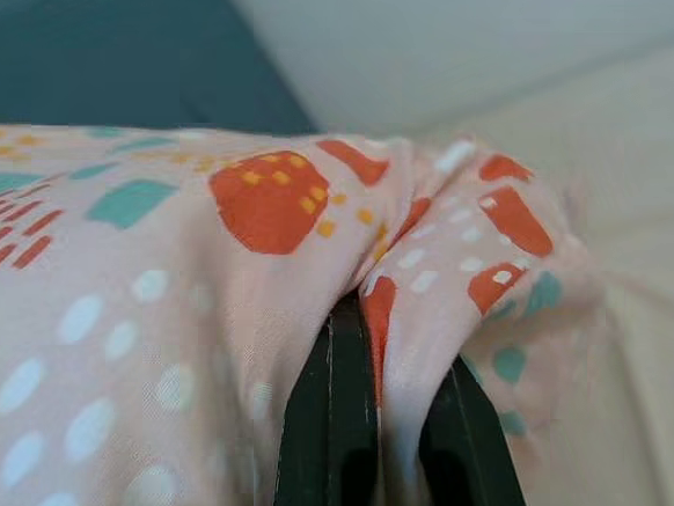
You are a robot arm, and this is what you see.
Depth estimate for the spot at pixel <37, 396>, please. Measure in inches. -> roughly 2.8 inches
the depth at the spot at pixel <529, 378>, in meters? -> roughly 0.119 meters
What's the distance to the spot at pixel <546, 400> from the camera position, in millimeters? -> roughly 124 millimeters
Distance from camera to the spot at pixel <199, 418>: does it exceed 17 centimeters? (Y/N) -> N
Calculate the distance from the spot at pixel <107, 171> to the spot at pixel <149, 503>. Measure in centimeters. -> roughly 8.5 centimeters
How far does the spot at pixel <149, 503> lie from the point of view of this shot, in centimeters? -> roughly 6.4 centimeters
